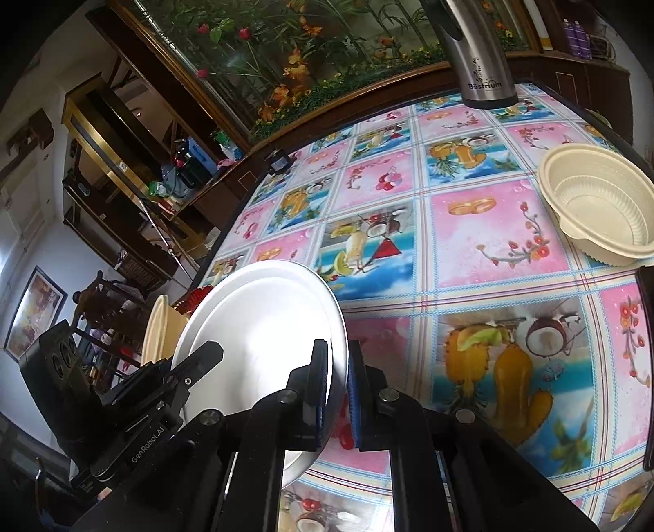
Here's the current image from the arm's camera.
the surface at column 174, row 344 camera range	9 in.
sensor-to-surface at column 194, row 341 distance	7 in.
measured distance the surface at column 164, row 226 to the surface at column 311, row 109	66 in.
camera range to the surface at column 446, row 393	6 in.
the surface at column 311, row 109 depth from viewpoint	45 in.
